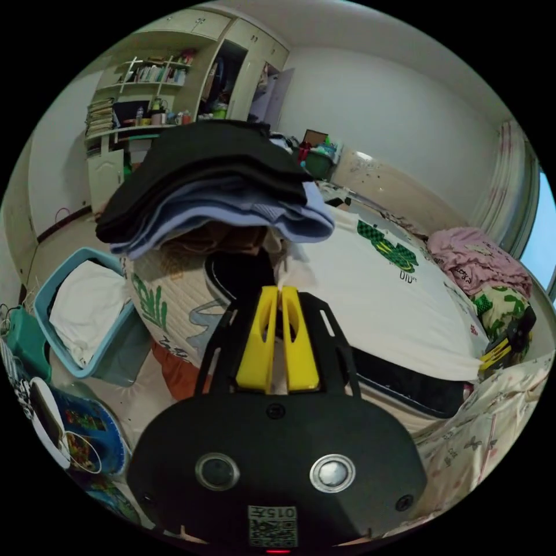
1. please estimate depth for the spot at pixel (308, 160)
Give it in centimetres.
approx. 236.6 cm
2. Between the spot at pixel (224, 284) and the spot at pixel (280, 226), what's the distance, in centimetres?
approx. 12.6 cm
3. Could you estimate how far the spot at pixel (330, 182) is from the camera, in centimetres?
approx. 275.8 cm
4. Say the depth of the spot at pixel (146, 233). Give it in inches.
approx. 6.9 in
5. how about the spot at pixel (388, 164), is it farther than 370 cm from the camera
no
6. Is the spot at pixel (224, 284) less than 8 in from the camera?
no
